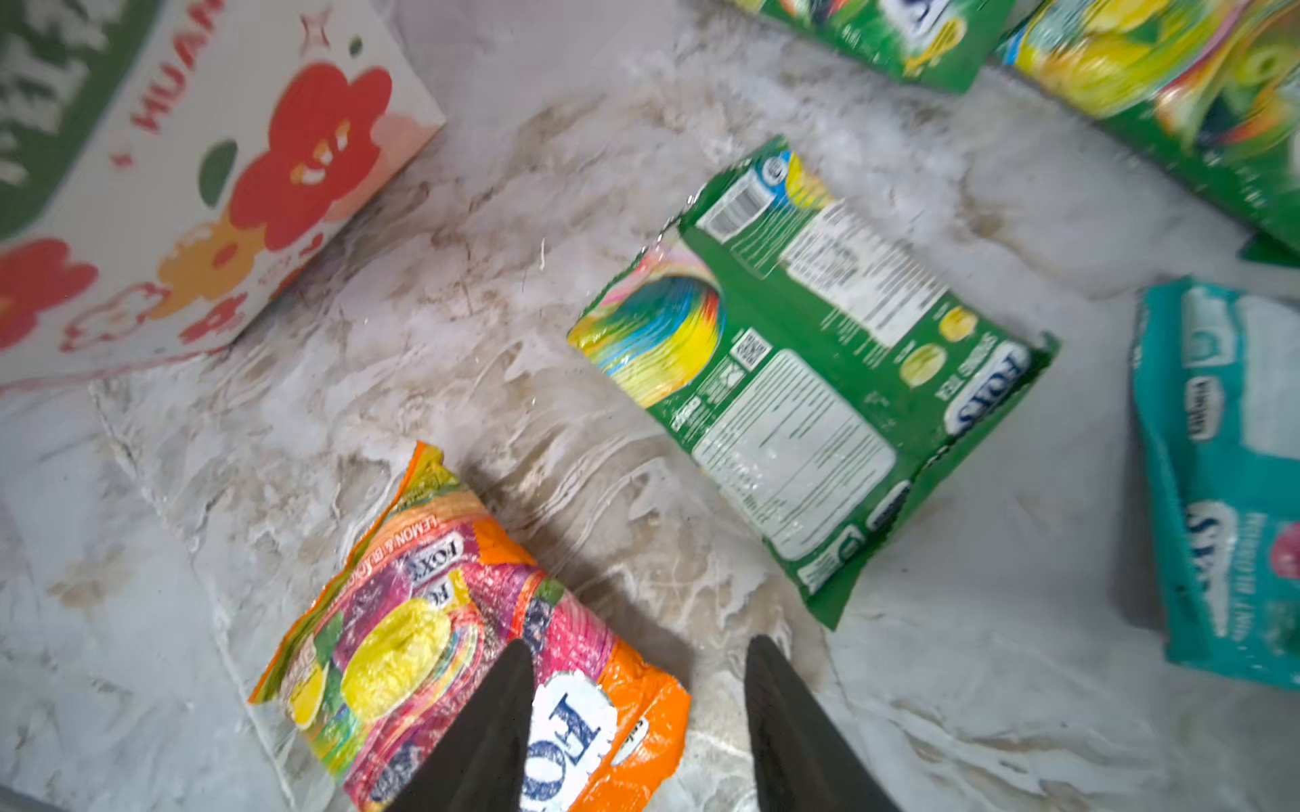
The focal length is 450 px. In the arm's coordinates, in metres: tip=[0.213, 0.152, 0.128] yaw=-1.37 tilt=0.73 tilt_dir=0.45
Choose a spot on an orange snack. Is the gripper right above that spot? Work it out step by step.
Orange snack: pixel (451, 633)
Where the gripper would land: (691, 585)
Error right in the image: about -0.097 m
Error up in the image: about -0.015 m
Image right, in the arm's axes = (cos(yaw), sin(yaw)) = (cos(-1.37), sin(-1.37)) = (0.199, -0.980)
Image up, in the arm's axes = (-sin(yaw), cos(yaw)) = (0.980, 0.199)
Move = error right * image right + error up * image up = -0.097 * (0.199, -0.980) + (-0.015) * (0.980, 0.199) = (-0.034, 0.092) m
Target = tip + move = (0.213, 0.152) + (-0.034, 0.092) = (0.179, 0.244) m
Distance to move = sqrt((-0.034)^2 + 0.092^2) = 0.098 m
Lined up (within 0.02 m)? 0.098 >= 0.02, so no
